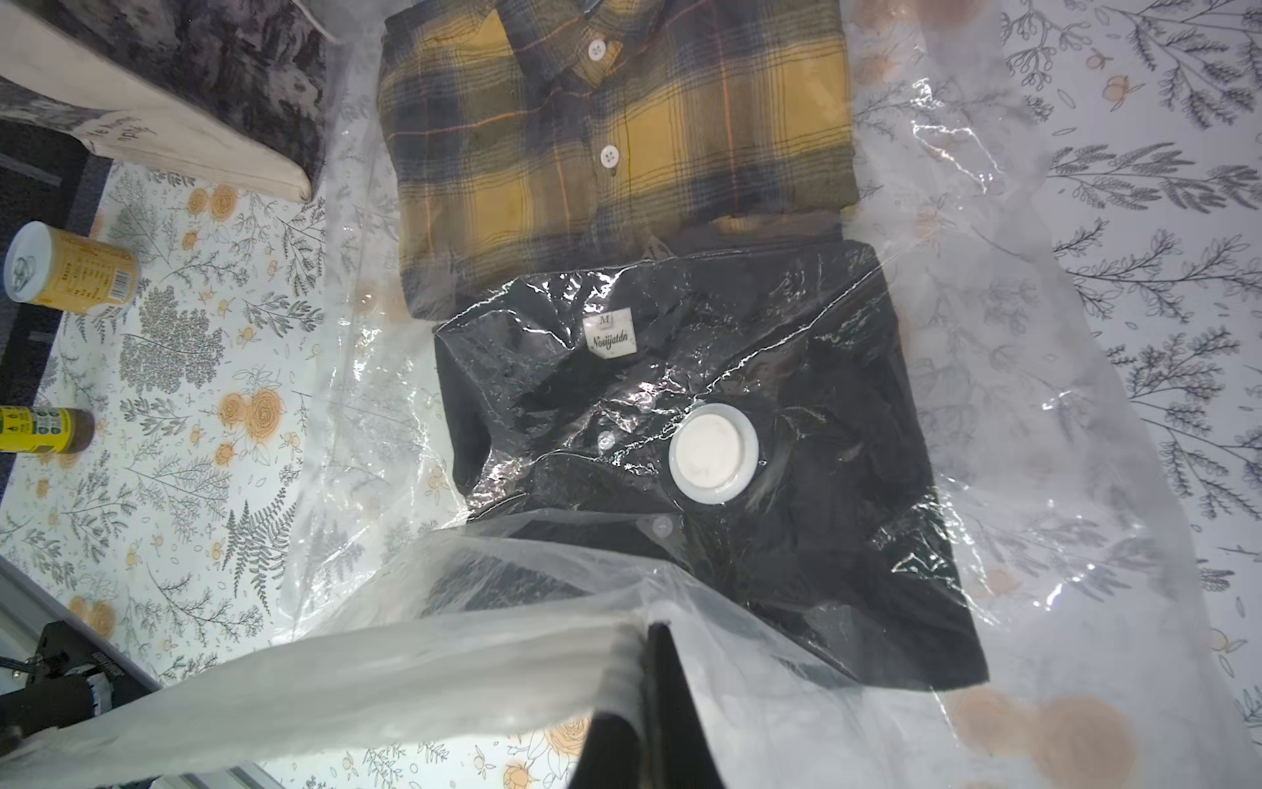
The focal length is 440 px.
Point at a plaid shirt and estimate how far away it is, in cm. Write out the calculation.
Location: (615, 137)
Opposite edges: (394, 165), (850, 106)
Size in the image = sqrt((850 - 394)**2 + (165 - 106)**2) = 460 px
True size ~ 31.0 cm
Distance = focal length * true size / size in the image = 440 * 31.0 / 460 = 29.7 cm
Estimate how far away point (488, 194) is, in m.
0.306
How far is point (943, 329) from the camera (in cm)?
26.0
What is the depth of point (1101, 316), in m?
0.241
